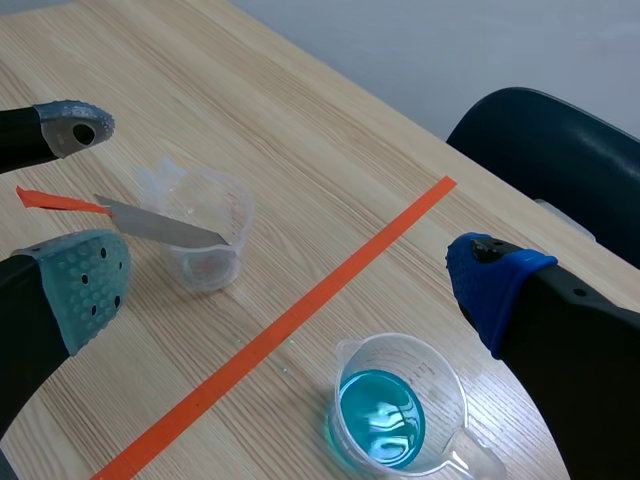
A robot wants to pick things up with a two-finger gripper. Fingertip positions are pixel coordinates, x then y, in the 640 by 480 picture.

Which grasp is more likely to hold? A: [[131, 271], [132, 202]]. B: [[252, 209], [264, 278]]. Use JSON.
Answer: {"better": "A", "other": "finger_hits_object"}

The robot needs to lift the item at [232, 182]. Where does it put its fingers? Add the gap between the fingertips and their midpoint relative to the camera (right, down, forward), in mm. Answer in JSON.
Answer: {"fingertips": [[133, 188], [138, 266]], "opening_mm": 85, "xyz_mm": [-160, -11, 326]}

